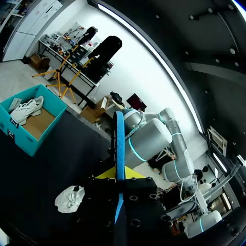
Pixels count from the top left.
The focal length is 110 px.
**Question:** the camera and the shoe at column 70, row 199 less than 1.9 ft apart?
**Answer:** yep

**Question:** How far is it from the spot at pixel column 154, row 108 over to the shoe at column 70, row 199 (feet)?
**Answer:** That's roughly 11.5 ft.

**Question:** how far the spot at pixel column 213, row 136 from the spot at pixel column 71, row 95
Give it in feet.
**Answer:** 16.2 ft or so.

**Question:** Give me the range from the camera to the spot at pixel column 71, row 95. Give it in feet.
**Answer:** Maybe 9.1 ft.

